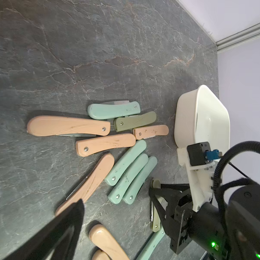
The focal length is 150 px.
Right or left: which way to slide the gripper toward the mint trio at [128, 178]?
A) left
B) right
A
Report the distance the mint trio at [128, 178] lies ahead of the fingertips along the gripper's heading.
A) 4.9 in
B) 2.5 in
A
